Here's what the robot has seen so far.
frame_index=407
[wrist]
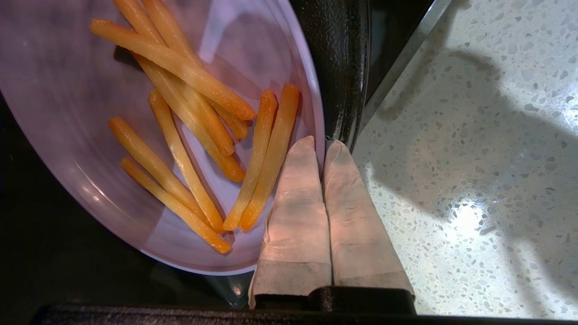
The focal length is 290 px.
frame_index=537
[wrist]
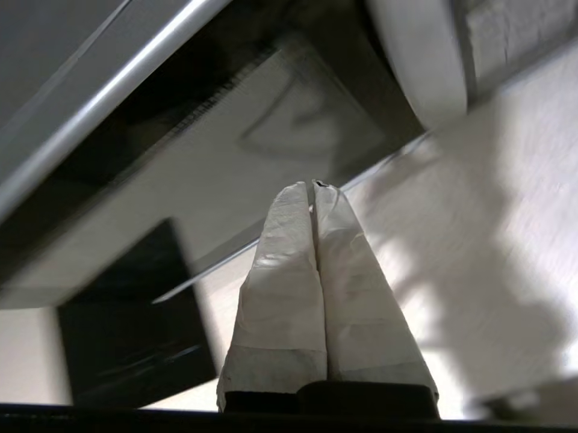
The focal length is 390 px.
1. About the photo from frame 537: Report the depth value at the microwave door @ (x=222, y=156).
About 23.6cm
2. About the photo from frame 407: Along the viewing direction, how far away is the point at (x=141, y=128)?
About 19.0cm
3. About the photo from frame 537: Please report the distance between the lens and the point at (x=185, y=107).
About 18.6cm
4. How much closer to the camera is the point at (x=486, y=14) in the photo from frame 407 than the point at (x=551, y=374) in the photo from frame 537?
16.8cm
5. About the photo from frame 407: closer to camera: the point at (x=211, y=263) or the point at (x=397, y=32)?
The point at (x=397, y=32)
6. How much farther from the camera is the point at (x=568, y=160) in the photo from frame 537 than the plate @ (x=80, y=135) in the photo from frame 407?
11.6cm
